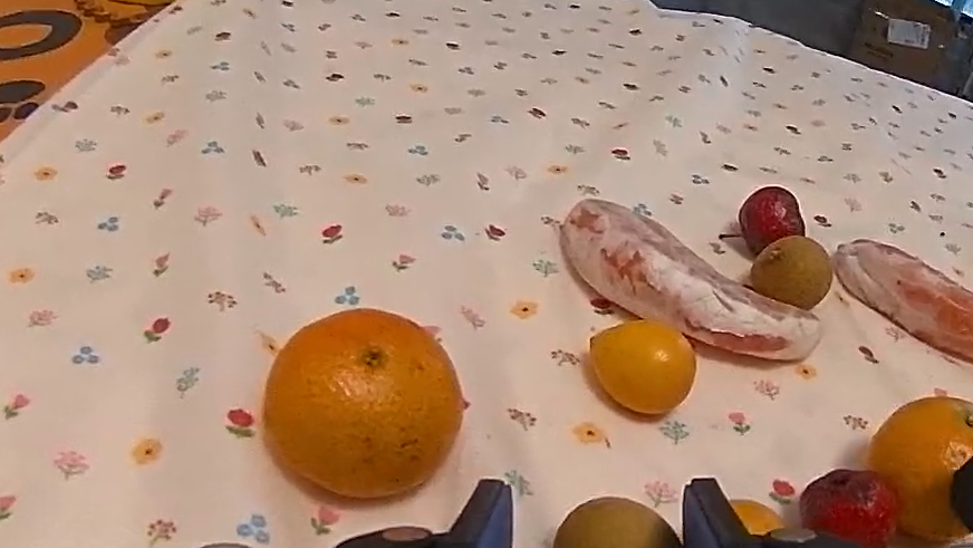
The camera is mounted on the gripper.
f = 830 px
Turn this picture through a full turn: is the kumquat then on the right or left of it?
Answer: right
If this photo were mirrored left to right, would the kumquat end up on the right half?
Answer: no
